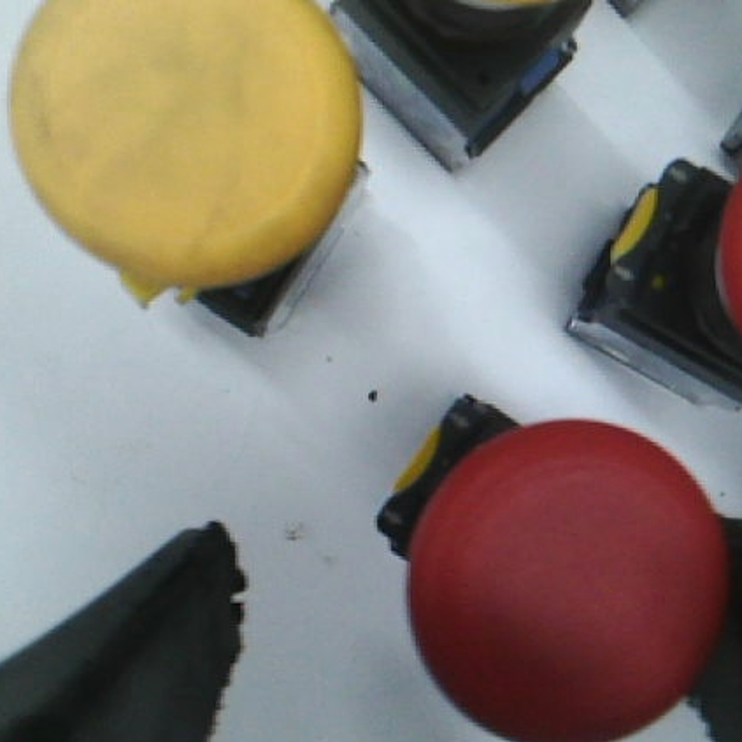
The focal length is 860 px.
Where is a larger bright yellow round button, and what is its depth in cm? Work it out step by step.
Position in the image: (186, 130)
Edge pixels: (16, 143), (358, 143)
Size in the image = 358 - 16 = 342 px
Actual size ≈ 3.7 cm
Distance = focal length * actual size / size in the image = 860 * 3.7 / 342 = 9.3 cm
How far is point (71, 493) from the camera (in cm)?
16.5
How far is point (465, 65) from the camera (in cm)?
13.6
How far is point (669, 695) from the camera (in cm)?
10.2
